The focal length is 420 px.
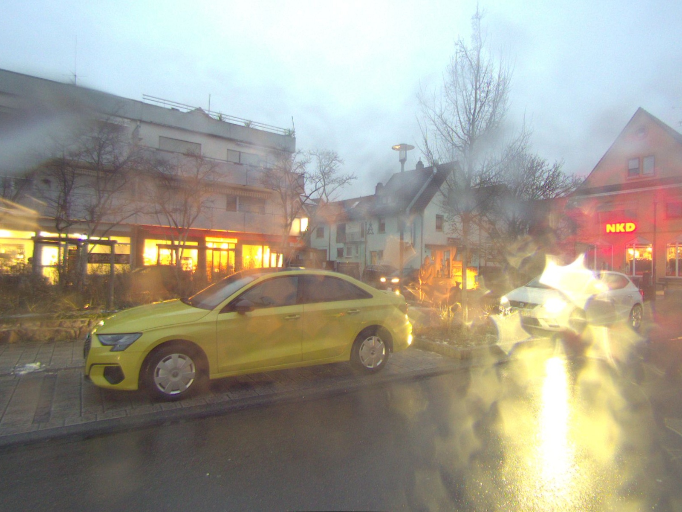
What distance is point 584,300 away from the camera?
939cm

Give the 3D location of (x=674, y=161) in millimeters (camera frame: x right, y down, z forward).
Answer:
(23691, -6422, 30028)

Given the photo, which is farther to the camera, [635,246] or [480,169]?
[635,246]

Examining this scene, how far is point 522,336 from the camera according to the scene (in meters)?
8.49

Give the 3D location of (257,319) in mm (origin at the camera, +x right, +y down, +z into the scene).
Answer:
(-1012, 742, 5081)

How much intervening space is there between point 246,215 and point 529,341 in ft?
68.2

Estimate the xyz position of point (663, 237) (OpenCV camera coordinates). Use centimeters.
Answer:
(2316, -127, 3029)

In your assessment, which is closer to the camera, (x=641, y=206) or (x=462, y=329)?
(x=462, y=329)

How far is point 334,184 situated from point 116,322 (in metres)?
7.64

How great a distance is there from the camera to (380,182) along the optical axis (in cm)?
4712

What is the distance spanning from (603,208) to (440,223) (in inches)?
582

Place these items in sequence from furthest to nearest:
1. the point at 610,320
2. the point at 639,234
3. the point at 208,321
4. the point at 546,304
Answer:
the point at 639,234
the point at 610,320
the point at 546,304
the point at 208,321

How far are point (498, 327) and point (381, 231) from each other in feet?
106

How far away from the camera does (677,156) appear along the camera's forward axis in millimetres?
29900

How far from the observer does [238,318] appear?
196 inches

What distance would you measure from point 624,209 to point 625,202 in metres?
6.20

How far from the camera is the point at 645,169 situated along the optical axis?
103 feet

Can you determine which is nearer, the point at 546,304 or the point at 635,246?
the point at 546,304

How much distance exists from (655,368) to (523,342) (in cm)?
3005

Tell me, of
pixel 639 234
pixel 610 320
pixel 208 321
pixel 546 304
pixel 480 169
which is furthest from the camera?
pixel 639 234

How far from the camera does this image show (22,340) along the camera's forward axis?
7306mm

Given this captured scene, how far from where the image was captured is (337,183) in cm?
1102

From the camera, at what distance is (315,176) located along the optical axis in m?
11.8
